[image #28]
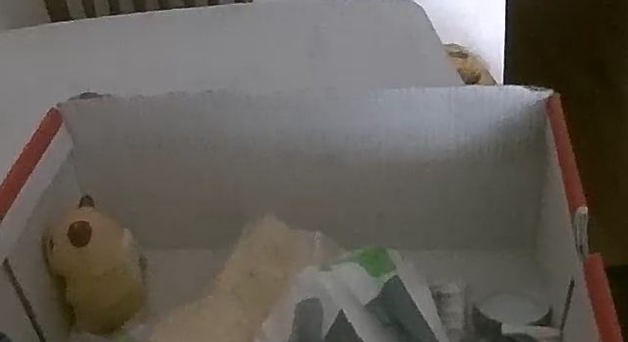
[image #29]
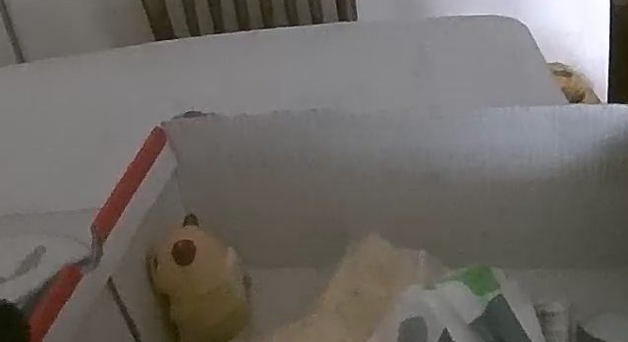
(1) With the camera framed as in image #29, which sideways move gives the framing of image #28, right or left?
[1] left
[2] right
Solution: [2] right
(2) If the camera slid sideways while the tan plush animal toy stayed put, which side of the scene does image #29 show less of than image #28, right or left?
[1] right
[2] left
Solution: [1] right
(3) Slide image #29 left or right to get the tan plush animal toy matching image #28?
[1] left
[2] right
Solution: [1] left
